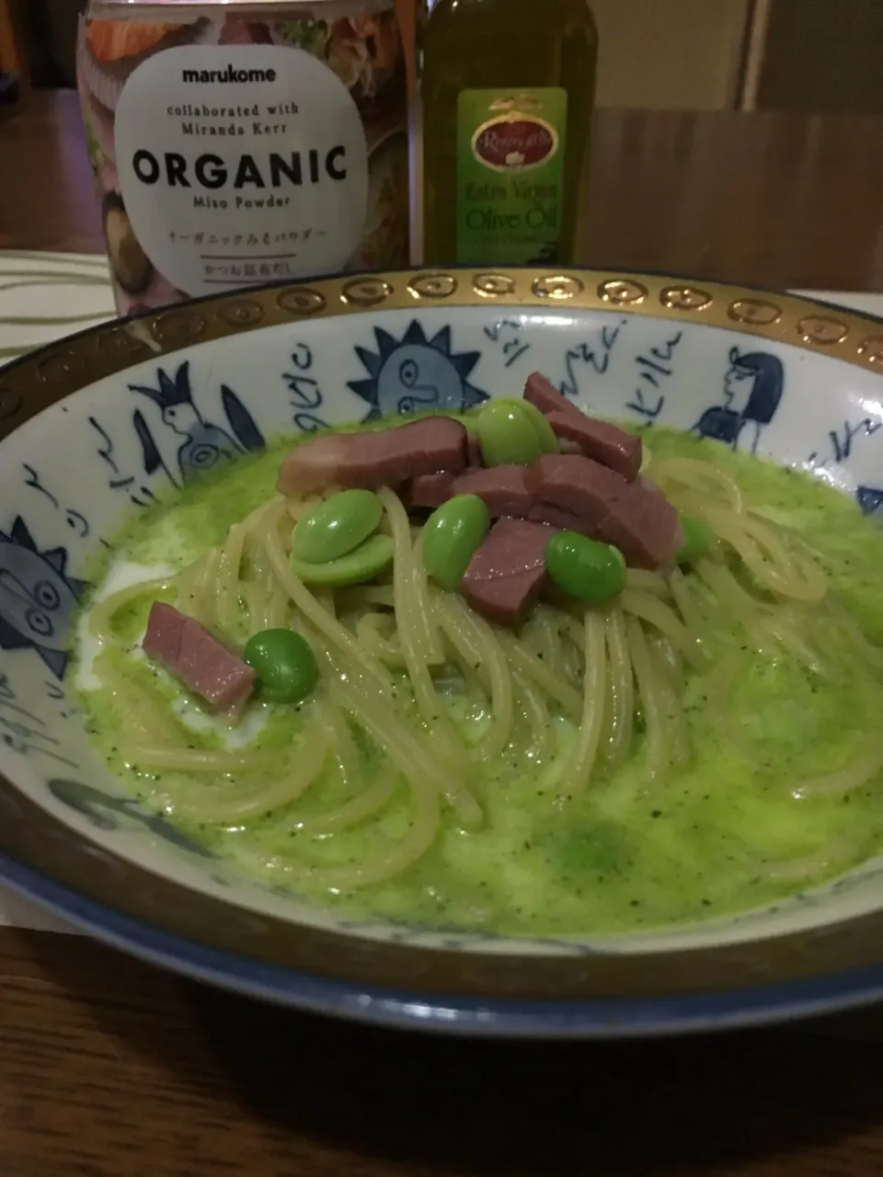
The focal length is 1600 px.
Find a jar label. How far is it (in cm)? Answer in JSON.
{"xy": [246, 148], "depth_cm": 36.0}
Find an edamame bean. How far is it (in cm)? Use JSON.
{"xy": [349, 565], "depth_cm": 31.4}
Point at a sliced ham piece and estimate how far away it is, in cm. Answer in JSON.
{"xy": [375, 457], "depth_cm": 32.3}
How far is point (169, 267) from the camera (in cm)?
38.0
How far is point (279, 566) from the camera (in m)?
0.321
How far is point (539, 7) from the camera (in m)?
0.379
